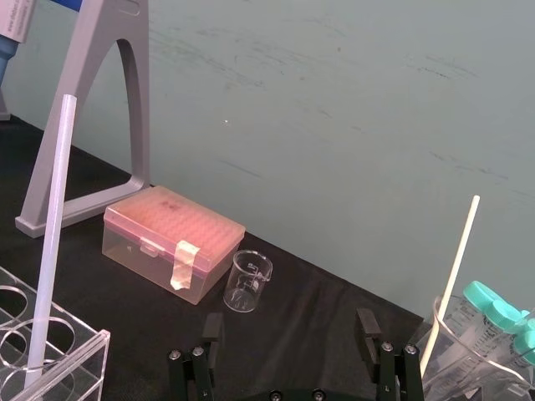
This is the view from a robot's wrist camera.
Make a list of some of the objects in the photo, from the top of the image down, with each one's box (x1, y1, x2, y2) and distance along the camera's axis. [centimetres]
- gray pipette stand: [15, 0, 150, 237]; 28.0 cm
- gray pipette stand: [0, 90, 11, 121]; 50.9 cm
- white plastic rod: [24, 94, 77, 388]; 15.9 cm
- small glass beaker: [223, 250, 273, 312]; 33.9 cm
- small glass beaker: [410, 296, 532, 401]; 25.3 cm

